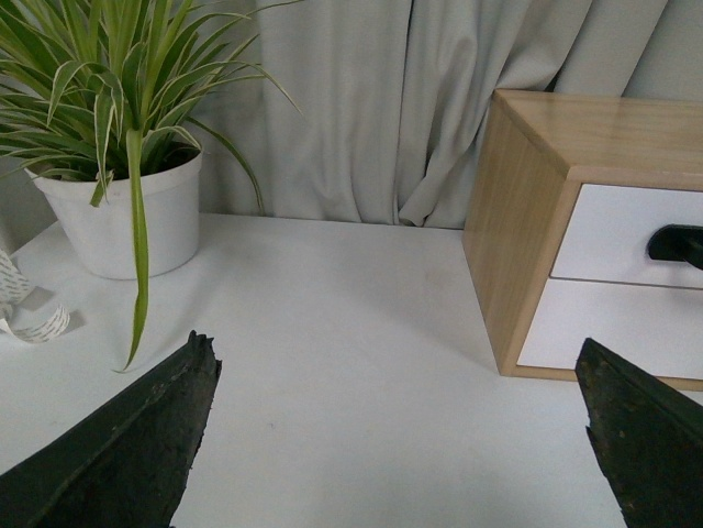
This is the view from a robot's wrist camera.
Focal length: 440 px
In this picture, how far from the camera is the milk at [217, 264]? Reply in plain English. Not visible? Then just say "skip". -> skip
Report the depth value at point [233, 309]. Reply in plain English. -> Point [233, 309] sits about 47.4 cm away.
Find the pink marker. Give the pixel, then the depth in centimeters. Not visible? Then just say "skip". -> skip
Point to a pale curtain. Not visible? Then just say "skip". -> [363, 99]
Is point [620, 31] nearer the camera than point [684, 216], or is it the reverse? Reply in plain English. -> Point [684, 216] is the nearer one.
